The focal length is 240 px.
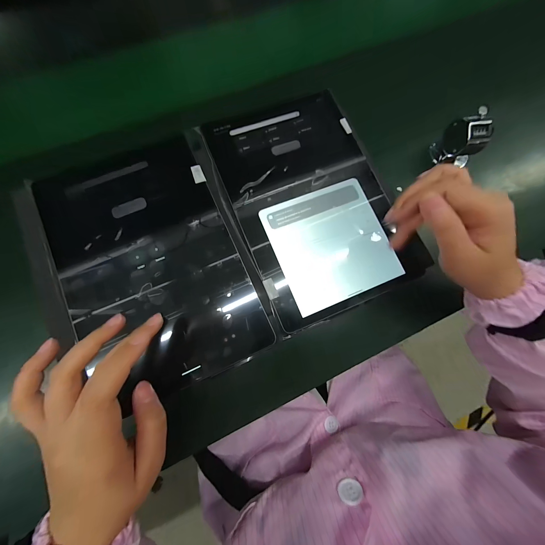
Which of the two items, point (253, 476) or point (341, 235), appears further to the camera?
point (253, 476)

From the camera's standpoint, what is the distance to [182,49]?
0.765 meters

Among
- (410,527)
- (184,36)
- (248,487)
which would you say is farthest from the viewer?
(184,36)

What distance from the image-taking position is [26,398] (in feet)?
0.489

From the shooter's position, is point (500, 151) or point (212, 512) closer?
point (212, 512)

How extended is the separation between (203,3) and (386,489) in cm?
116.6

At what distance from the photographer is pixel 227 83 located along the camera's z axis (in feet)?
2.824

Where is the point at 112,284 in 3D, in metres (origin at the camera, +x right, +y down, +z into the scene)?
(-0.239, 0.018, 0.354)

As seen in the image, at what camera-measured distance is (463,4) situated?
104.7 cm

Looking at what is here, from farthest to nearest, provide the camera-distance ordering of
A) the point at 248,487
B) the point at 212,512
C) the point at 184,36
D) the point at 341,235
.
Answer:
the point at 184,36, the point at 212,512, the point at 248,487, the point at 341,235

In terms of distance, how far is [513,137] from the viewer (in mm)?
641

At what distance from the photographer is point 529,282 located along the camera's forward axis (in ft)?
0.658

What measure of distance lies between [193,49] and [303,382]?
1042 millimetres

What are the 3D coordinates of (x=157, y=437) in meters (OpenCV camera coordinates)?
(-0.078, 0.113, 0.162)

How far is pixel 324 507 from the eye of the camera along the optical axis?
7.16 inches

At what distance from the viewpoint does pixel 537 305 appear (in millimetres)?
195

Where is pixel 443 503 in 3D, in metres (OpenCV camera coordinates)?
(0.127, 0.171, 0.175)

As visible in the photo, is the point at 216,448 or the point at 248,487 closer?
the point at 248,487

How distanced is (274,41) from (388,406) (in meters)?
1.121

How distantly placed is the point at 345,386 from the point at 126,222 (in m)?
0.428

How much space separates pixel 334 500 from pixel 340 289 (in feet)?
0.570

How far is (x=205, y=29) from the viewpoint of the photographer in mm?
761

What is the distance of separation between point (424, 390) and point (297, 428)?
0.231 m
